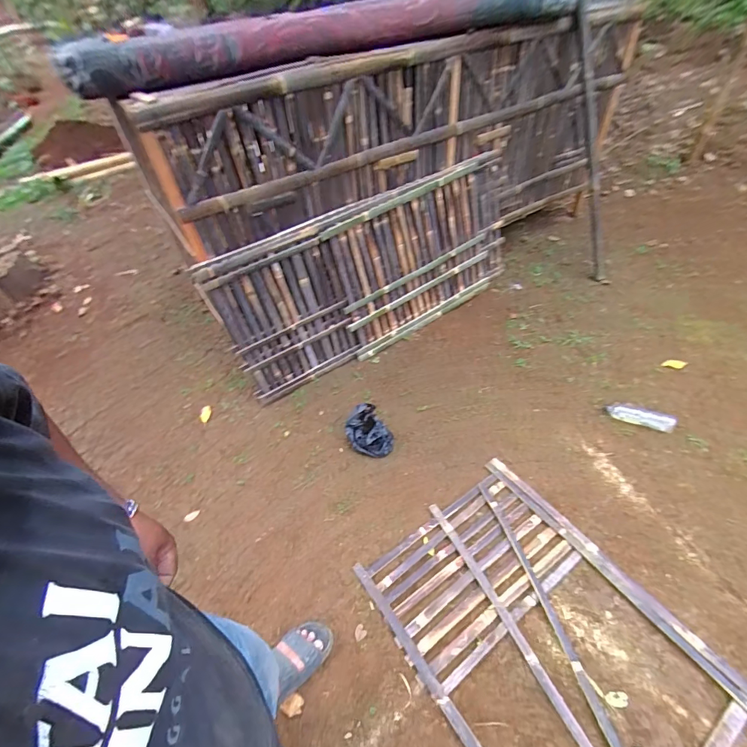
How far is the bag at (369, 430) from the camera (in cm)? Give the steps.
Opposite edges: (369, 403), (369, 457)
Actual size ≈ 21.6 cm
Size in pixels = 457 - 403 = 54 px
Focal length ≈ 380 px
Distance from the camera = focal length × actual size / size in pixels = 380 × 21.6 / 54 = 152.0 cm
